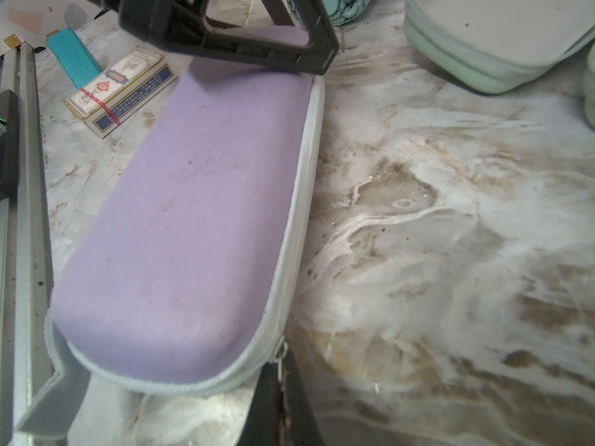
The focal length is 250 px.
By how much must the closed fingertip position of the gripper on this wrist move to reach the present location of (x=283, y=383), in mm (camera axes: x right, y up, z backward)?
(2, 4, 19)

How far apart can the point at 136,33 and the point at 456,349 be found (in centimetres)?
15.8

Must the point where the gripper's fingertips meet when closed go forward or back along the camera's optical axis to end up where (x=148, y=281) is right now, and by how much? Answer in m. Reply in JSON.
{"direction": "back", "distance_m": 0.020}

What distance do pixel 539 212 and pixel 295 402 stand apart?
0.400 ft

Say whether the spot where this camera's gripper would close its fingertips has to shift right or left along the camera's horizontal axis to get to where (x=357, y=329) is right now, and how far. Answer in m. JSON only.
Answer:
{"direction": "right", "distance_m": 0.030}

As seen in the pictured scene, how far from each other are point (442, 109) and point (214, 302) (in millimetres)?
157

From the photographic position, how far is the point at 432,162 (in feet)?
0.439

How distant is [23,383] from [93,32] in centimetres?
44.6

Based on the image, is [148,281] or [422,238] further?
[422,238]

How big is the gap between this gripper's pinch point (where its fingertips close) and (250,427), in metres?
0.034

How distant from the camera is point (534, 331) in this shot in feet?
0.307

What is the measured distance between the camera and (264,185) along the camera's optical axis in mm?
92

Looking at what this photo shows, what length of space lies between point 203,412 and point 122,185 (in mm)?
92

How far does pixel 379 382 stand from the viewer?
0.304 ft

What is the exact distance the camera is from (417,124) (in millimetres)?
148

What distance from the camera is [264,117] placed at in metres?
0.110

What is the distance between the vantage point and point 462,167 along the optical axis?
12.9cm

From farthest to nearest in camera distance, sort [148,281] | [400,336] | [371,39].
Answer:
[371,39]
[400,336]
[148,281]

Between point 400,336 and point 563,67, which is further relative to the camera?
point 563,67

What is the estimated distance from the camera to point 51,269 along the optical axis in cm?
15.1

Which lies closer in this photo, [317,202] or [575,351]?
[575,351]

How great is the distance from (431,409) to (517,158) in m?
0.112

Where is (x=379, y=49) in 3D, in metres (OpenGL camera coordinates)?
(0.060, 0.120, -0.189)

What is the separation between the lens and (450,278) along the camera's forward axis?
0.106 meters

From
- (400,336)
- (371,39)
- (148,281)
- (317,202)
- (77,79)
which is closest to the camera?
(148,281)

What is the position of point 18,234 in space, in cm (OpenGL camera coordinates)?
(-20.4, -0.8, -16.8)

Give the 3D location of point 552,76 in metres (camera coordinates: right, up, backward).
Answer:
(0.138, 0.074, -0.146)
